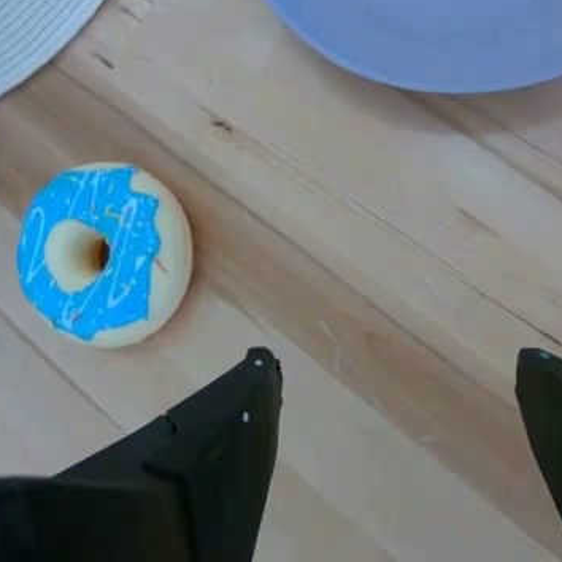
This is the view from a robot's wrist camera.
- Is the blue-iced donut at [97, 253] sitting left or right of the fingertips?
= left
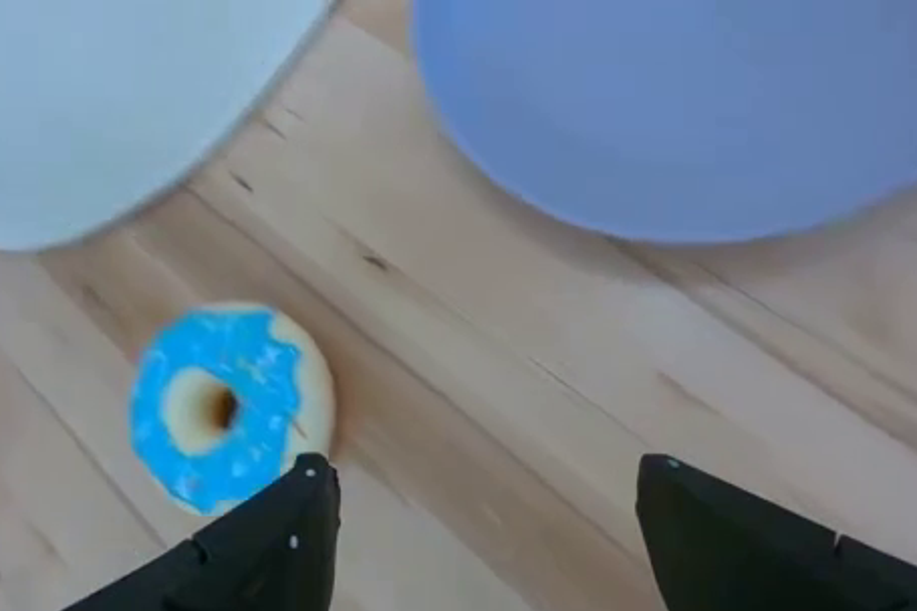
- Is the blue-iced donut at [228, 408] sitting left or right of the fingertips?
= left
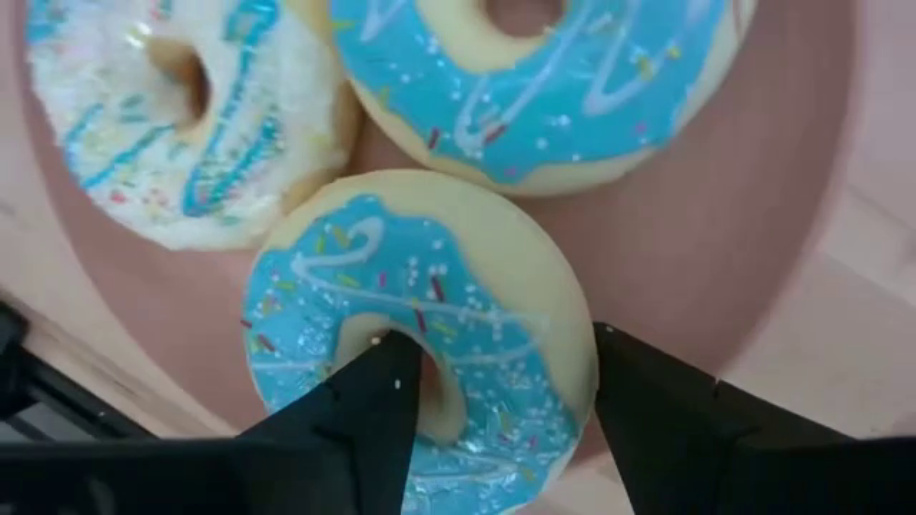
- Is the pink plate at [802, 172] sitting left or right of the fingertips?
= right
